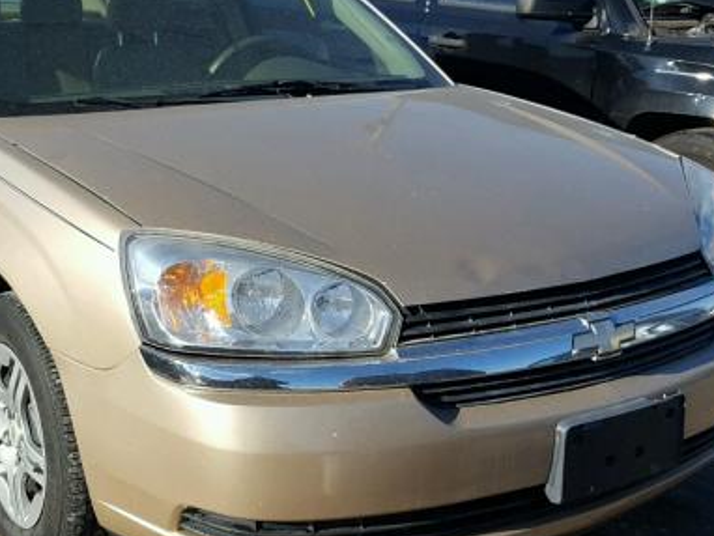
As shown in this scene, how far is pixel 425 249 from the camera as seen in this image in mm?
2529

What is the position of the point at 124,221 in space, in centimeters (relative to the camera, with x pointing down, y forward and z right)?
(-10, 249, -49)

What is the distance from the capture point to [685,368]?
2723 mm

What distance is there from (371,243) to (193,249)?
379 millimetres

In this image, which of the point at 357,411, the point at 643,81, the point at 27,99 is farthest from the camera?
the point at 643,81

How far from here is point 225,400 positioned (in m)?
2.29

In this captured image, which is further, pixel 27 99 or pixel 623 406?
pixel 27 99

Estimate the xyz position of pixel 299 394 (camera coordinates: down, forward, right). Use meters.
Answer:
(0.25, 2.32, -0.11)

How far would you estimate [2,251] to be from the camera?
2739 millimetres

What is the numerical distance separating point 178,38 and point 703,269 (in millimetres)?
1748

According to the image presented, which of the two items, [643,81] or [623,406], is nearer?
[623,406]

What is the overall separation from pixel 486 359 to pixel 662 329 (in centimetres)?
51

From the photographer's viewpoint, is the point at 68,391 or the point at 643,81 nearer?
the point at 68,391

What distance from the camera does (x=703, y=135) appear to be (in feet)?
16.7

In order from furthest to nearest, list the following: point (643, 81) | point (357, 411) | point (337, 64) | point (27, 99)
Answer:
point (643, 81), point (337, 64), point (27, 99), point (357, 411)

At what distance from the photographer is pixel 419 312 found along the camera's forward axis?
2.41m

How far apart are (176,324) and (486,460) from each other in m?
0.68

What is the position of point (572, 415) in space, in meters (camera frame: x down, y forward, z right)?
(0.30, 2.47, 0.44)

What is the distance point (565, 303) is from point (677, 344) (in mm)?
373

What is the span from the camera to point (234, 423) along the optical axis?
2272 millimetres

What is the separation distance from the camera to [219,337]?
2359 mm

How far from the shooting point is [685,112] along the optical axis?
5080mm

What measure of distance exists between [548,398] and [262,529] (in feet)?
2.12
